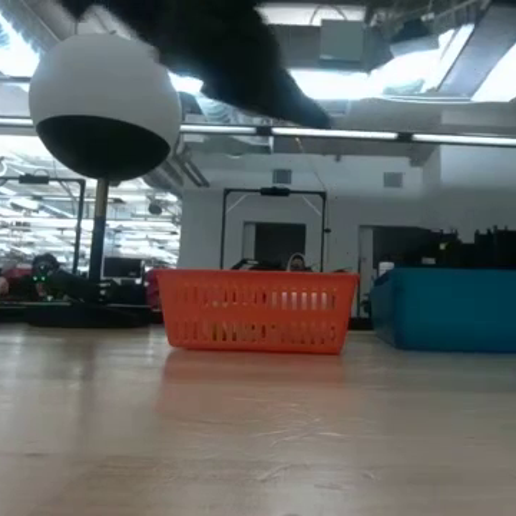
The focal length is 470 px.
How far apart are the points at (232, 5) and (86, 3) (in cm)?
12.6
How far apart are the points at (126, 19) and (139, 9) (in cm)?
2.0
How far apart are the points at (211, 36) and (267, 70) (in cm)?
6.0
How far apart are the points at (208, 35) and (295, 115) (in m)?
0.092
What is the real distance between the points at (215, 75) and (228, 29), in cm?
5.3
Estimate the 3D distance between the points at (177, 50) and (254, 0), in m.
0.117
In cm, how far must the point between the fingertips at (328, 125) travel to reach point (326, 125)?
0.5
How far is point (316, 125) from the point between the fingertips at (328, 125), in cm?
1.1
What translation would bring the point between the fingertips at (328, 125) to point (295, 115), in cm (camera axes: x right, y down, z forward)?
-2.4, -0.5, -0.8
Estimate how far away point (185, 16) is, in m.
0.253
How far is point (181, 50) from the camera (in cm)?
25.7
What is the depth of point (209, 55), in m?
0.303
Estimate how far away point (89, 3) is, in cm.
35.3
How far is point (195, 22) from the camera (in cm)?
25.3
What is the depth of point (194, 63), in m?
0.325
